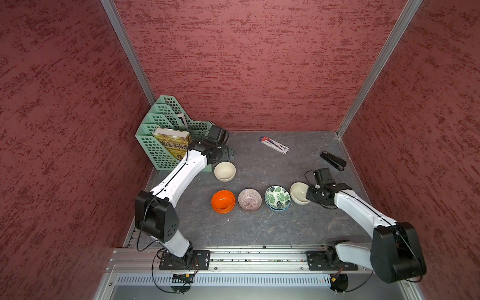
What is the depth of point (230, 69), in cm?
92.9
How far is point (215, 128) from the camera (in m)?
0.654
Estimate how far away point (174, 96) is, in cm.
104.3
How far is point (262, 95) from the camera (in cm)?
105.0
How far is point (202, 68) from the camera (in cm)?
92.8
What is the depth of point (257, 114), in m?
1.161
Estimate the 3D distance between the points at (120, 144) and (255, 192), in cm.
65.6
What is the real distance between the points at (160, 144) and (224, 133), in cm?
38.6
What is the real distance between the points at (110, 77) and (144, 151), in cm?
35.5
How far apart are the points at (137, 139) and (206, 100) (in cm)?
42.8
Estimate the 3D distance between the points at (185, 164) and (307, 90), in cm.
81.2
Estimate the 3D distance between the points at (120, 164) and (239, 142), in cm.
64.3
